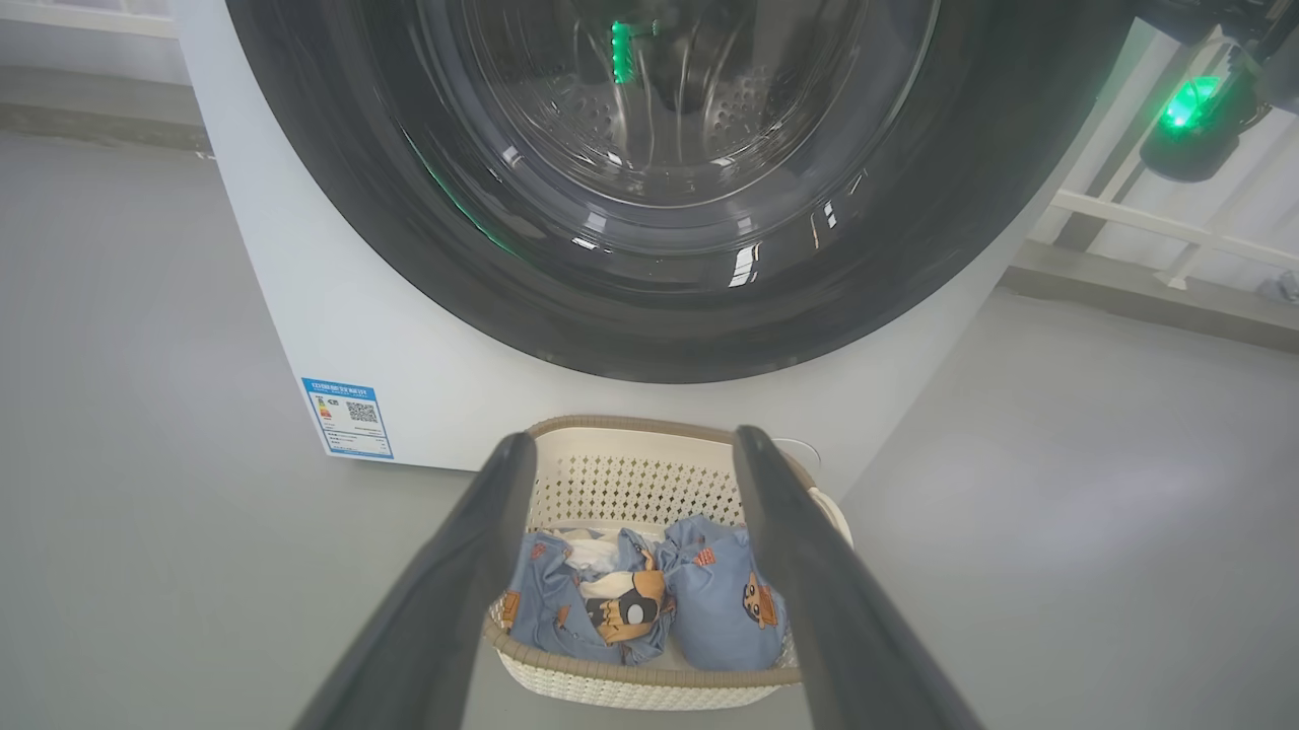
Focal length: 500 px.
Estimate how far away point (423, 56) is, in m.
0.30
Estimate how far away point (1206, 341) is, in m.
1.29
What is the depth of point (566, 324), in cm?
38.1
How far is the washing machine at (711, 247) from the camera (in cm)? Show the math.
Real span ≈ 59.7 cm
Edge pixels: (247, 247), (1016, 247)
Span in the image = 1016 - 247 = 769 px
Distance from the camera = focal length * real span / span in the image = 500 * 59.7 / 769 = 38.8 cm
